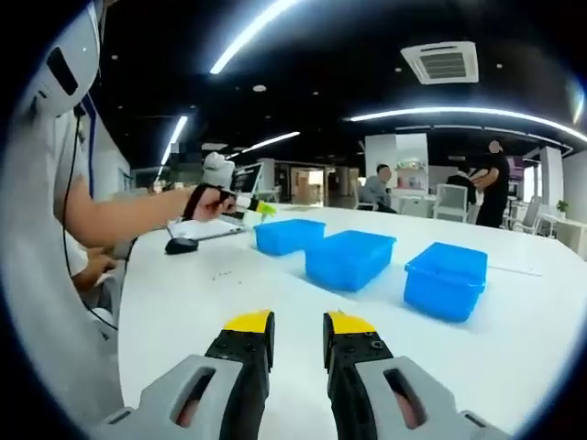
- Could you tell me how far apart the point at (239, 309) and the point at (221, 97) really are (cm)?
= 374.3
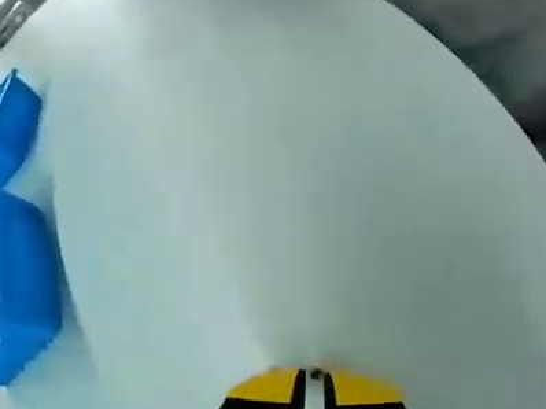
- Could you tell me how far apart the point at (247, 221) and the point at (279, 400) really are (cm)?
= 8.4
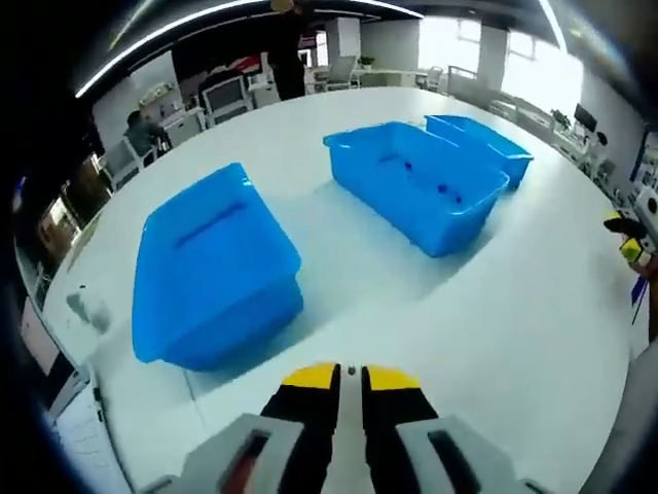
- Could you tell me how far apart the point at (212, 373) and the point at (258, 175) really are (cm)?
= 25.5
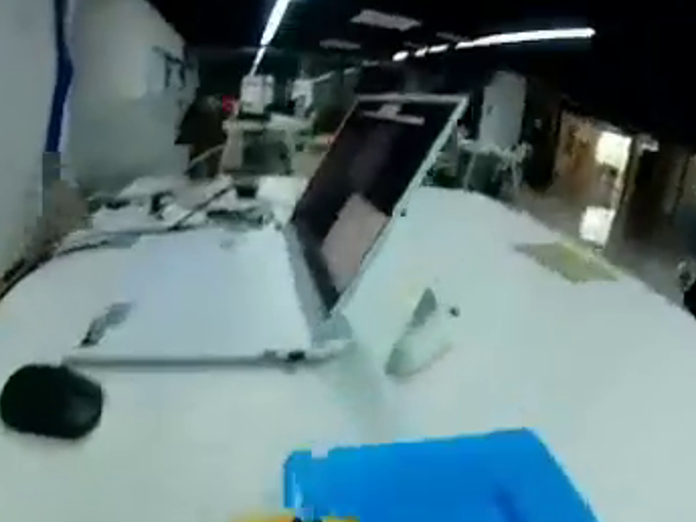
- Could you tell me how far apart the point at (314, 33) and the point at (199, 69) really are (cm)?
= 166.5
